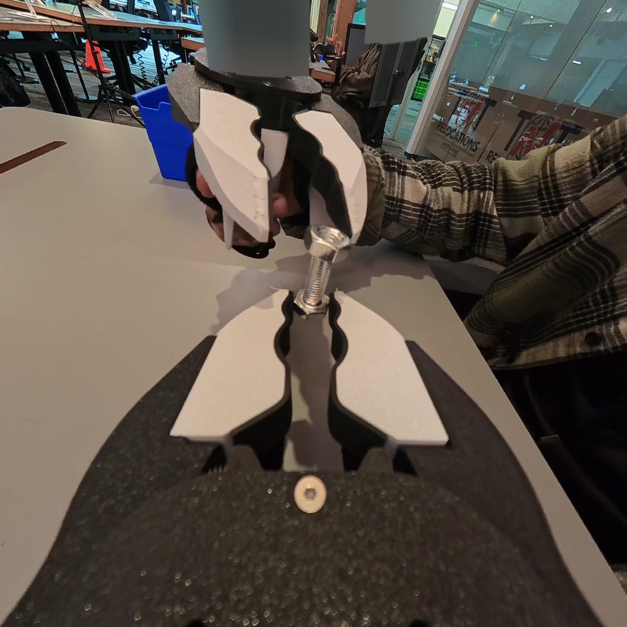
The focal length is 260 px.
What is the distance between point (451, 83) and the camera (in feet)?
10.840

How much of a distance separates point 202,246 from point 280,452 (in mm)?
249

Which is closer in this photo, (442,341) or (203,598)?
(203,598)

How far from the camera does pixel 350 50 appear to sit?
2.236 meters

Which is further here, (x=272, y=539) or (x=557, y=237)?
(x=557, y=237)

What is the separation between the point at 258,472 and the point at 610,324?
1.040ft

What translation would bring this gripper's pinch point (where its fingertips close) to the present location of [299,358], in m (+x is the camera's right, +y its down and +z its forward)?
(-0.011, 0.048, 0.083)

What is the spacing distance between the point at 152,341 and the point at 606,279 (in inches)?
15.89

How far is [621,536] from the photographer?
7.70 inches

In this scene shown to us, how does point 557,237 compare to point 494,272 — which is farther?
point 494,272

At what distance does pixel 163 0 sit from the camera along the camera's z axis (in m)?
4.185

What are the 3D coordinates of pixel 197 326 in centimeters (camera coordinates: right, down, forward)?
(-10.2, 1.1, 23.2)

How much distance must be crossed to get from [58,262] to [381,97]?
1763 millimetres

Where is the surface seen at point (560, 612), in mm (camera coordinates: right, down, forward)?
(35, 43, 38)

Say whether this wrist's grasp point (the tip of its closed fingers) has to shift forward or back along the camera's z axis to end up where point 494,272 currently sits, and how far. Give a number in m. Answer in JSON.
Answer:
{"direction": "forward", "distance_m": 0.363}

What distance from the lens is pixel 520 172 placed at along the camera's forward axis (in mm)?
301

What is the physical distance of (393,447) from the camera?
0.205ft

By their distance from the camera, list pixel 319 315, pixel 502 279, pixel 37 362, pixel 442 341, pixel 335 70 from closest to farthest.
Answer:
1. pixel 319 315
2. pixel 37 362
3. pixel 442 341
4. pixel 502 279
5. pixel 335 70

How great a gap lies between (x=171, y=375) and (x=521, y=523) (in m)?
0.089

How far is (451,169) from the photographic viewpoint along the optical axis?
0.321 meters

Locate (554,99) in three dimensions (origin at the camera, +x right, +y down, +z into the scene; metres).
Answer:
(2.186, -1.943, 2.385)

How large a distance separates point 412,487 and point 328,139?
144 millimetres

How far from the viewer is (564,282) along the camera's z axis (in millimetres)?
266

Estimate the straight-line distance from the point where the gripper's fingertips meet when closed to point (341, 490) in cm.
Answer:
10.3

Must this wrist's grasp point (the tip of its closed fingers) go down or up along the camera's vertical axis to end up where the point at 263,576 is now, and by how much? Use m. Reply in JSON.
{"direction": "down", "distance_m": 0.050}

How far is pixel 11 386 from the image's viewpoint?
0.173 metres

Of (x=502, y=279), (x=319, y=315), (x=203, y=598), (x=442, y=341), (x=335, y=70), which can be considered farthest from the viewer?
(x=335, y=70)
